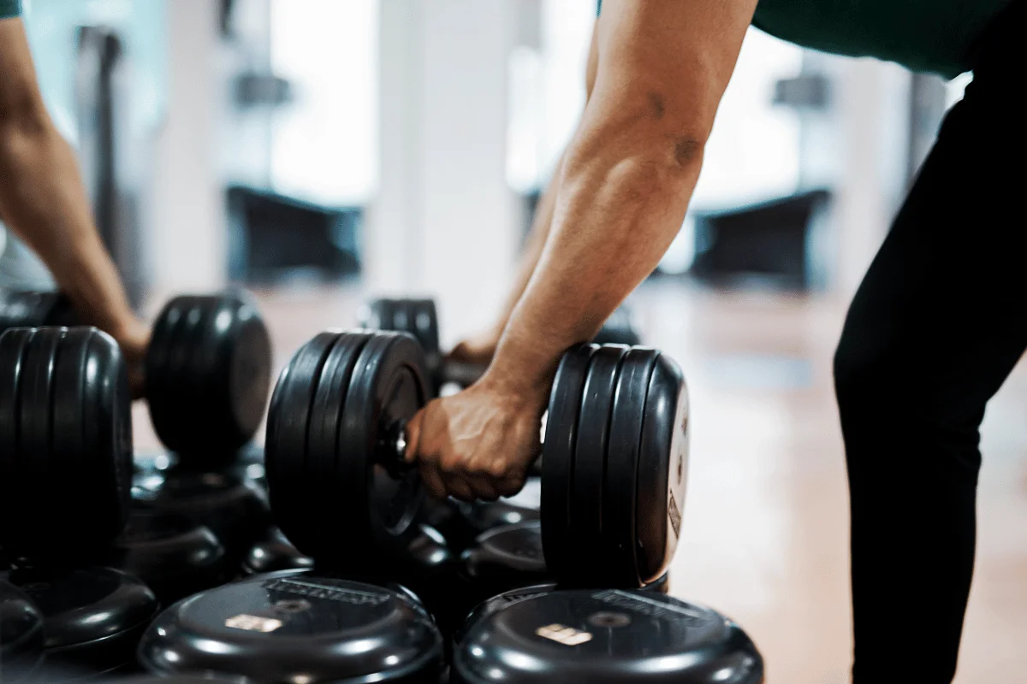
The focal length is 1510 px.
| Euclidean distance the spot at column 927, row 255 to the rubber weight plate at column 591, row 466 | 0.31 meters |
| Euclidean the black dumbbell at column 579, row 457–the spot at column 909, row 40 | 0.43 meters |
| spatial distance the black weight plate at column 561, row 457 to the spot at column 137, row 551 | 0.39 meters |
